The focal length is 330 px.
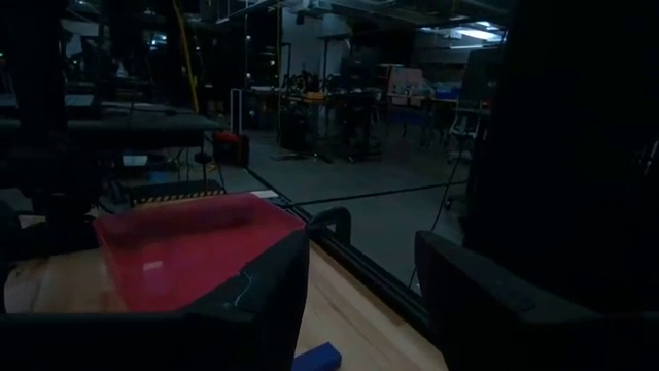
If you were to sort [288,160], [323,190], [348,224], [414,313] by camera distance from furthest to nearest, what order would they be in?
[288,160], [323,190], [348,224], [414,313]

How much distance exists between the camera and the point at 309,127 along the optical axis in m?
4.848

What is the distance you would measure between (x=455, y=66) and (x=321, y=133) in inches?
92.60

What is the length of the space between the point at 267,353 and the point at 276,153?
470.6 centimetres

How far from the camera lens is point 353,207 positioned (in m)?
3.055

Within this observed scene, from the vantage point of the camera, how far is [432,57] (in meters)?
5.240

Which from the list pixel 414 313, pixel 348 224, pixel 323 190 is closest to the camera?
pixel 414 313

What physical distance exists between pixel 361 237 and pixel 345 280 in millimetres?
2028

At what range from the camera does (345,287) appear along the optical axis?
0.480m

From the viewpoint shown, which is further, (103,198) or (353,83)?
(353,83)

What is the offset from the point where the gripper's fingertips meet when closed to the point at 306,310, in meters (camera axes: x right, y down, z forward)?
(-0.044, 0.138, 0.314)

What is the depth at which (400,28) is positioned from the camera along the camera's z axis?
17.183 ft

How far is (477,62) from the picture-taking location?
9.608 ft

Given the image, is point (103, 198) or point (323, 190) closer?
point (103, 198)

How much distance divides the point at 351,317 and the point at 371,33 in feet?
18.077

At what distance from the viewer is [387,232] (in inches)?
102.91

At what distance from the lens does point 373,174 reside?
4112 millimetres

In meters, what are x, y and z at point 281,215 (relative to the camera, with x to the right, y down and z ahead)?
(-0.087, 0.049, 0.570)

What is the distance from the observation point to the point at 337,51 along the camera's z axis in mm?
5213

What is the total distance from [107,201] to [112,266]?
0.300 m

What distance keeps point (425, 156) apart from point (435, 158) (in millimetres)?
145

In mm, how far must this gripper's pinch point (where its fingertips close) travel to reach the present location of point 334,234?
517

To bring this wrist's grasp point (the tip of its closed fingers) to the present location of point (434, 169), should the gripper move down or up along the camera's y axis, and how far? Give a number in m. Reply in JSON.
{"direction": "up", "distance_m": 0.257}

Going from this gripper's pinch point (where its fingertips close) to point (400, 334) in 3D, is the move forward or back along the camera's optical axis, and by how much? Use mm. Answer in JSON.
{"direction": "forward", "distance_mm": 288}

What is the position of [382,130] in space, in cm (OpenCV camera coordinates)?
(77.5, -88.2, 522.1)

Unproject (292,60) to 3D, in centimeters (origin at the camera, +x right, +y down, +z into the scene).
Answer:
(-61.5, -194.9, 513.2)

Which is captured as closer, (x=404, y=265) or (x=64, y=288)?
(x=64, y=288)
